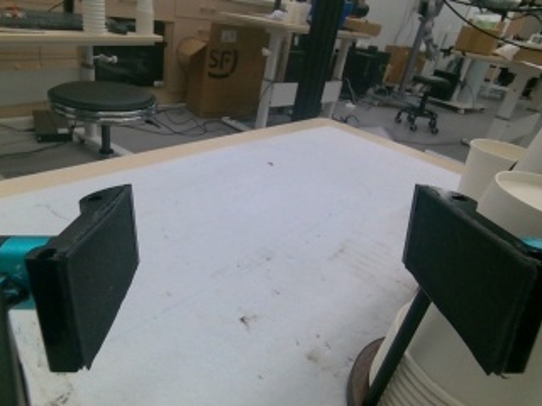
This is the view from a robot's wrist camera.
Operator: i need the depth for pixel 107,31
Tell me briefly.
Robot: It's about 1.45 m away.
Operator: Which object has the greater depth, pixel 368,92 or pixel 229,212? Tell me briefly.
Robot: Pixel 368,92 is deeper.
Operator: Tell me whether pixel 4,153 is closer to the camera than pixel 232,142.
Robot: No.
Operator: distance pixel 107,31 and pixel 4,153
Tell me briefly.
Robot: Roughly 0.82 m in a straight line.
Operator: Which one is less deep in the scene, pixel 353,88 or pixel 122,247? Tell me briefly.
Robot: That's pixel 122,247.
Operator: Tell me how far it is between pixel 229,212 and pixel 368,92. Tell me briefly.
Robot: I'd say 4.21 m.
